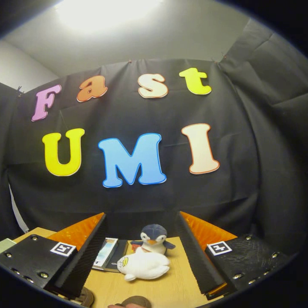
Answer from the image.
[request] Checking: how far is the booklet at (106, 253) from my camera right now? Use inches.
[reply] 15.6 in
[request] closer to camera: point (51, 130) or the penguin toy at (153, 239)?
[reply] the penguin toy at (153, 239)
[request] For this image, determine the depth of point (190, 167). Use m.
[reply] 0.716 m
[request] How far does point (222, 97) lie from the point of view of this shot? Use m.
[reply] 0.762 m
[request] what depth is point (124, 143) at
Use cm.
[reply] 75.4 cm
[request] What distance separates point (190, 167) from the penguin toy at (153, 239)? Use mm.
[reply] 451 mm
